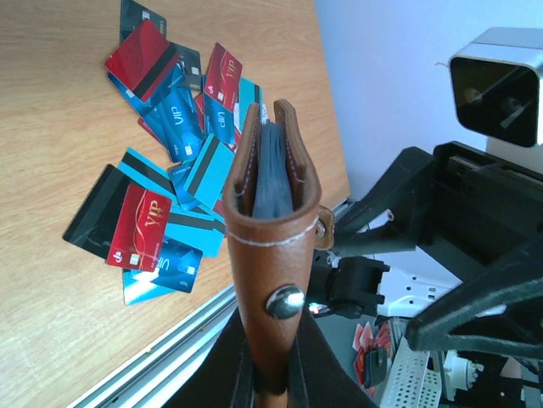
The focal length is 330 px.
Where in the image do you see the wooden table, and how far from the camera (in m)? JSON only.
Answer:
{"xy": [51, 110], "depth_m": 0.295}

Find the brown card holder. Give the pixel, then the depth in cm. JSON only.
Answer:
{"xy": [265, 246], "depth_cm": 5.2}

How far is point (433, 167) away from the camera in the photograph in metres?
0.19

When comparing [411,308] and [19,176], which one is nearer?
[19,176]

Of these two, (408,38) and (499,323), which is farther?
(408,38)

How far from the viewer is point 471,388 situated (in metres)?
1.22

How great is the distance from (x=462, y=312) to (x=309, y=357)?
0.09 meters

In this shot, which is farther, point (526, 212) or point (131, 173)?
point (131, 173)

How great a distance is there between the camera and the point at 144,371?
14.03 inches

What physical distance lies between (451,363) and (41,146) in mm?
1464

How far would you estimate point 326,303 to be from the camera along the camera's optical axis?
0.52m

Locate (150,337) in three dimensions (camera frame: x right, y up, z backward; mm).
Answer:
(-129, -149, -361)

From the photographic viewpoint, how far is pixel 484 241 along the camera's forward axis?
0.597 feet

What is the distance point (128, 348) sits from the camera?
341 mm

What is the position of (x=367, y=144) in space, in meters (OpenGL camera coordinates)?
(0.219, 0.127, -0.735)

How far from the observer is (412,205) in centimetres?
19.8

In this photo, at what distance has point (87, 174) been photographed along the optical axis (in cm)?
31.7

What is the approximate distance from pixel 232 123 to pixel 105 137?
17.7cm

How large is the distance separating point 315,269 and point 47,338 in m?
0.38
